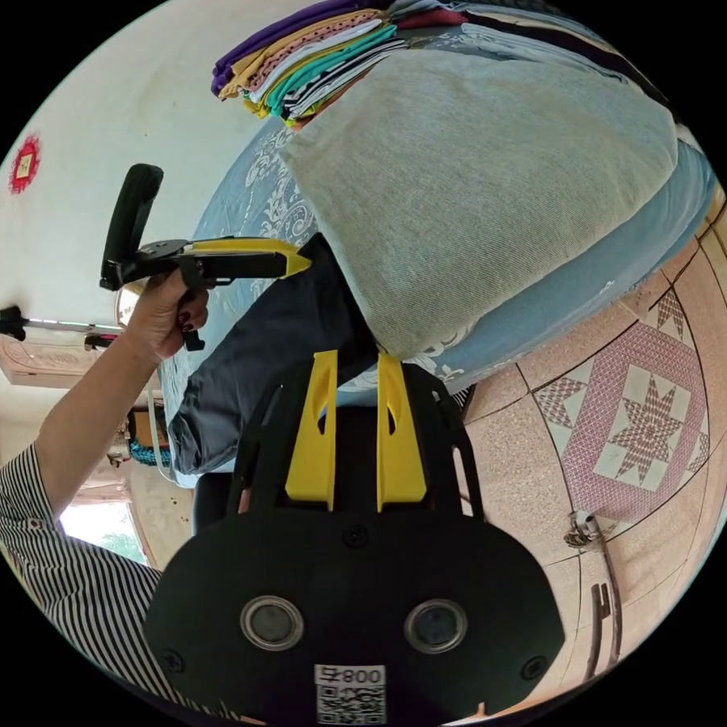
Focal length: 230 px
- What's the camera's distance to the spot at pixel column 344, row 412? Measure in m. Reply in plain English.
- Relative to the camera, the spot at pixel column 344, row 412 sits at a depth of 0.260 m.
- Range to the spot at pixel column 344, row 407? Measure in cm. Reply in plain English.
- The spot at pixel column 344, row 407 appears at a camera distance of 26.2 cm.
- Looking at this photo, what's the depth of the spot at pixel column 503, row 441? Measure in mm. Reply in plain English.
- The distance from the camera to the spot at pixel column 503, row 441 is 612 mm.
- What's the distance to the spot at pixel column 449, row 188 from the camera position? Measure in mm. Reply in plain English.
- The spot at pixel column 449, row 188 has a depth from the camera of 132 mm.
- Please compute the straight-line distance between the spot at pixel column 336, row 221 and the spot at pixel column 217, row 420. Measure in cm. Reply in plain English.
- distance from the spot at pixel column 336, row 221 to the spot at pixel column 217, row 420 is roughly 46.7 cm
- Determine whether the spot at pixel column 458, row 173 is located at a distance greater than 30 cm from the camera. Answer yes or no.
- no
